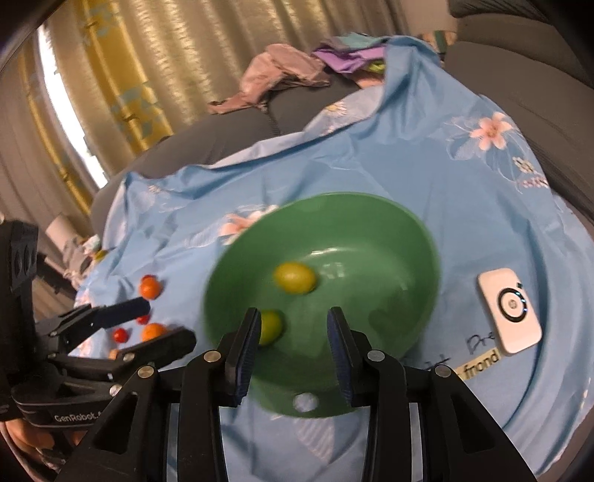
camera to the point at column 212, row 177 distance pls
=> The depth is 22.9 in.
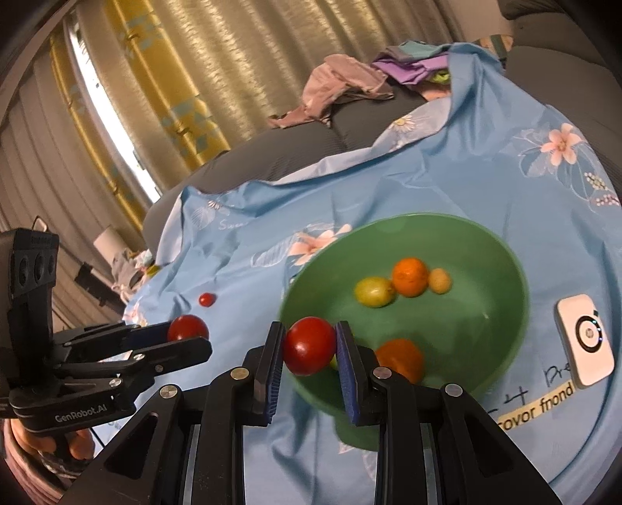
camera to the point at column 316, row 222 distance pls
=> The depth is 17.9 in.
